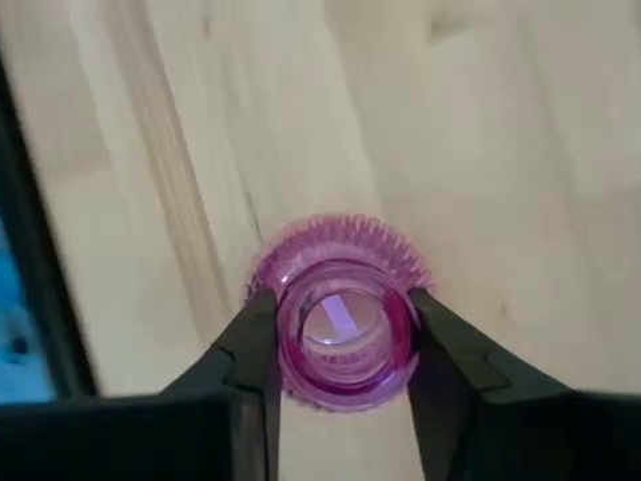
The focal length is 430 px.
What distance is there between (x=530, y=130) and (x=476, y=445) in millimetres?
204

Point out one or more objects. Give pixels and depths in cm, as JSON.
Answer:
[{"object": "pink ribbed vase", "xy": [341, 321], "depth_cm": 10.3}, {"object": "light-wood bench", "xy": [504, 147], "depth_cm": 22.7}, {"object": "black edge strip", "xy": [4, 187], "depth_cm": 25.1}]

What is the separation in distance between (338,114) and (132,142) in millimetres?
119

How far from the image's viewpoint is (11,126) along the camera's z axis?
25.0 centimetres

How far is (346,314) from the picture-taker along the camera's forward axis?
0.103 m

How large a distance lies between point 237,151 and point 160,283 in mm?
89

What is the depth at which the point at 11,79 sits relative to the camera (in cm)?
25.1

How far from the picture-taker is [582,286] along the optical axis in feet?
0.749

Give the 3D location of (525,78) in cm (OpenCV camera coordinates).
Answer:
(10.4, -8.3, 22.4)

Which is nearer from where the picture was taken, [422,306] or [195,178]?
[422,306]

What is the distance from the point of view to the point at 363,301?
10.6 centimetres

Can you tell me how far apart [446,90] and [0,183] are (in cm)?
26.3

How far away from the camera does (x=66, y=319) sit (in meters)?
0.256

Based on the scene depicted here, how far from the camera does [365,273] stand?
0.108 metres

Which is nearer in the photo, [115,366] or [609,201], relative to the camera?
[609,201]

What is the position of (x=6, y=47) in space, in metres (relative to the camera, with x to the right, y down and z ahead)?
(-0.189, -0.116, 0.249)

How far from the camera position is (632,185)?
22.3 cm

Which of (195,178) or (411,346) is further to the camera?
(195,178)
